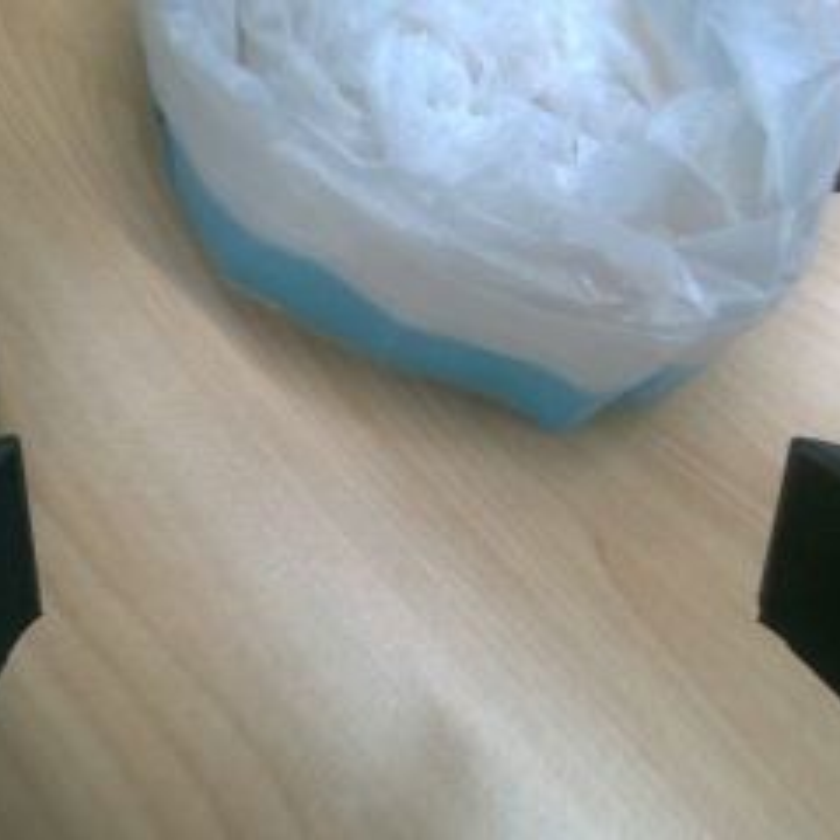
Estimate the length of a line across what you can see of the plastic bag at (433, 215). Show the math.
Actual size: about 17.0 cm
Endpoints: (190, 215), (820, 215)
Size in the image = 820 - 190 = 630 px
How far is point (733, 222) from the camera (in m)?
0.20
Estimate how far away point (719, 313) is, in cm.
17.7
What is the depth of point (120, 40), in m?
0.28
